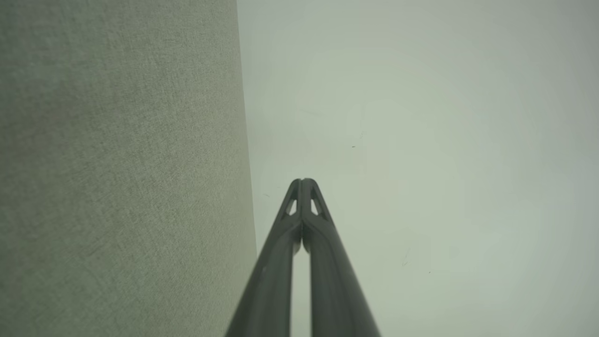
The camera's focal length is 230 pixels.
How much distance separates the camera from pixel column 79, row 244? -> 0.100 metres.
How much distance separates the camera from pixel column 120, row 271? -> 0.124 metres.
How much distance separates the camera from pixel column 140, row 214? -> 0.133 metres.
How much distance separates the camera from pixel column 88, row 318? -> 0.108 metres.
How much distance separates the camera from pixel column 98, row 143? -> 0.105 metres.
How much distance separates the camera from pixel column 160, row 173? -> 0.147 metres.
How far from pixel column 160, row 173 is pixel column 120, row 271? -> 0.060 metres.
